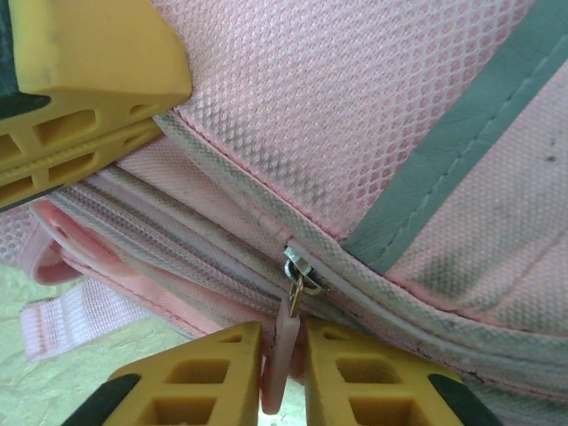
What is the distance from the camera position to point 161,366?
68mm

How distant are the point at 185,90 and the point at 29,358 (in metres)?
0.172

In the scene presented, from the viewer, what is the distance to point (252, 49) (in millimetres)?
66

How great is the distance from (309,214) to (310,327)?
32 mm

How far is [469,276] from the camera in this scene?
66 mm

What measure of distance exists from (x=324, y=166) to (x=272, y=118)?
0.045ft

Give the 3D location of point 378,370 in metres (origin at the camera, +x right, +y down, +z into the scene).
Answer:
(0.020, 0.033, 0.072)

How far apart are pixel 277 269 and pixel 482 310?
0.045m

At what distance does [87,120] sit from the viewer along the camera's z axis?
0.060 metres

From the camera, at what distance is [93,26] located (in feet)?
0.169

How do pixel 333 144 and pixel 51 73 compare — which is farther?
pixel 333 144

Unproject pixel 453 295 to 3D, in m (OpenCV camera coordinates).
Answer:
(0.033, 0.017, 0.067)

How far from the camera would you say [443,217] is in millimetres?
64

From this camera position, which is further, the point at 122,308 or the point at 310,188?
the point at 122,308

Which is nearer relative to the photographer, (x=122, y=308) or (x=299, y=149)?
(x=299, y=149)

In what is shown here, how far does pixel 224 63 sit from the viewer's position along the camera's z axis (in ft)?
0.223

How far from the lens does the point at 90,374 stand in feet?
0.519
